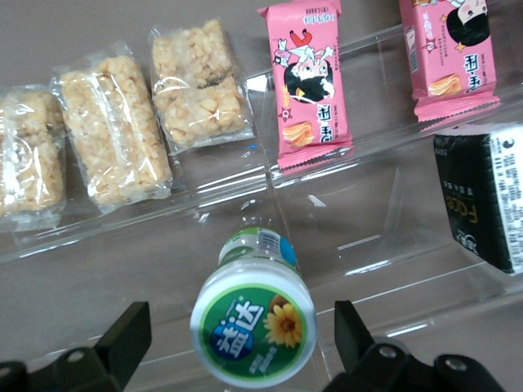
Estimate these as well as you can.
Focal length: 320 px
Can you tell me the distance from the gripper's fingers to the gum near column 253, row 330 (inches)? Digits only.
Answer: 1.0
